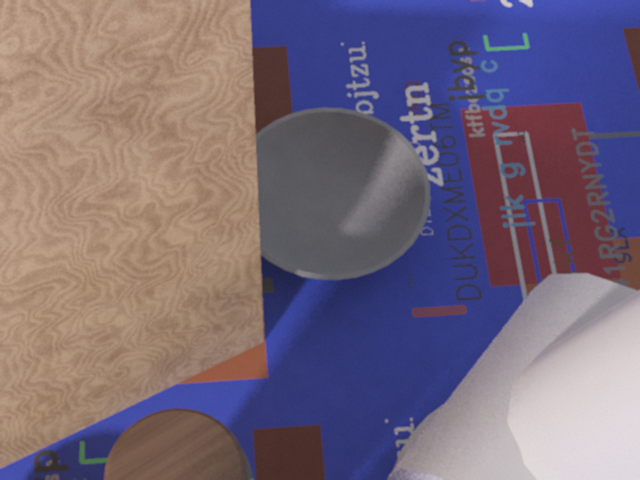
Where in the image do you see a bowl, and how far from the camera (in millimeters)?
(337, 193), 721 millimeters

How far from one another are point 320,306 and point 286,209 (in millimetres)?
66

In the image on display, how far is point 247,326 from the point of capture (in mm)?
648

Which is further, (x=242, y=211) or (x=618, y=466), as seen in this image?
(x=242, y=211)

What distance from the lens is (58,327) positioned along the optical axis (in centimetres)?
54.3

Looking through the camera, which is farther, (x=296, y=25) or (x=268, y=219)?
(x=296, y=25)

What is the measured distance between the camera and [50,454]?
2.107 feet

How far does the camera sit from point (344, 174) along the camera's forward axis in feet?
2.386

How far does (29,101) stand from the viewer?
40.3cm

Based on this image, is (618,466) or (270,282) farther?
(270,282)

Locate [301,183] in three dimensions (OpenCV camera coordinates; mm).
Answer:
(-11, -34, 724)

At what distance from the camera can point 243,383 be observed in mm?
665

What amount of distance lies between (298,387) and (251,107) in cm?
23.3

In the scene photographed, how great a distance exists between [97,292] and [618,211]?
1.121 ft

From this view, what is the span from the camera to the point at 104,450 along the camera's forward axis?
2.113 ft

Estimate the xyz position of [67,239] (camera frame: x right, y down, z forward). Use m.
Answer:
(-0.103, 0.000, 0.486)

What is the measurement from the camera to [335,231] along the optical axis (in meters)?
0.708

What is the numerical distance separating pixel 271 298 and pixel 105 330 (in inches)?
5.64
